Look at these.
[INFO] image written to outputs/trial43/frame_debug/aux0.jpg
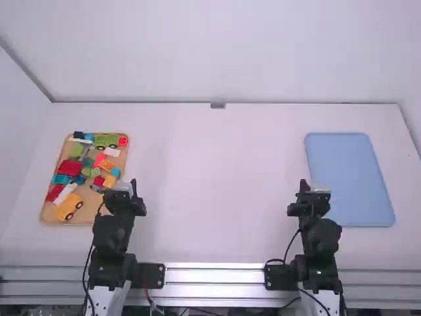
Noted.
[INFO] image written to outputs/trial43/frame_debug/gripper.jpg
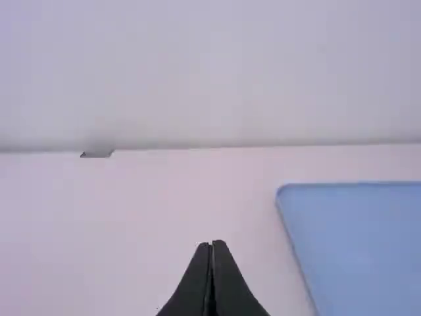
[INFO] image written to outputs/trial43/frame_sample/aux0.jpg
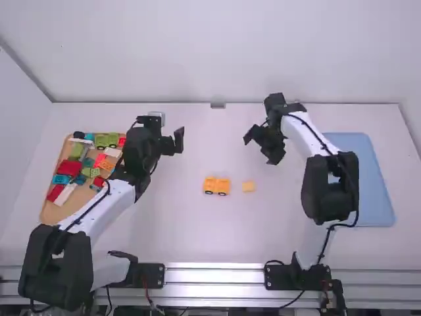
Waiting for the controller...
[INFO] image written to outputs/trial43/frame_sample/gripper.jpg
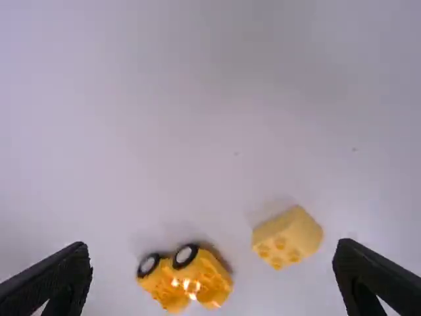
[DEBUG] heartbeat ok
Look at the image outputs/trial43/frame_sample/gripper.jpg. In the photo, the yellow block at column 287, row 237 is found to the right of the gripper.
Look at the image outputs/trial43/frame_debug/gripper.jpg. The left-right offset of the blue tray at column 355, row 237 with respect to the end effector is 19.5 cm right.
